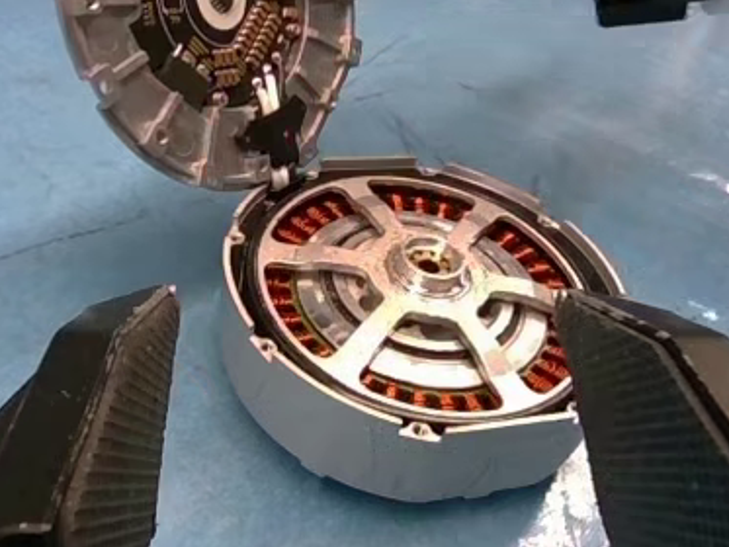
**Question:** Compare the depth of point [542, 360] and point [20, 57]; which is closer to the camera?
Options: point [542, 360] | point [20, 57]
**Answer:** point [542, 360]

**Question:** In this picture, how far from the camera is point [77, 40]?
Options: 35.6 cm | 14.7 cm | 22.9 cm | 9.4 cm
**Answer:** 14.7 cm

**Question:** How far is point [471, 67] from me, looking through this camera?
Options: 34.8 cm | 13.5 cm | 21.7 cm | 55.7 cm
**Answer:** 34.8 cm

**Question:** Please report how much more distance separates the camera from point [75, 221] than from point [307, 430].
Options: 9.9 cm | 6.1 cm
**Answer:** 6.1 cm

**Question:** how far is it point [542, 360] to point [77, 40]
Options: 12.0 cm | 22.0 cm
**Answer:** 12.0 cm

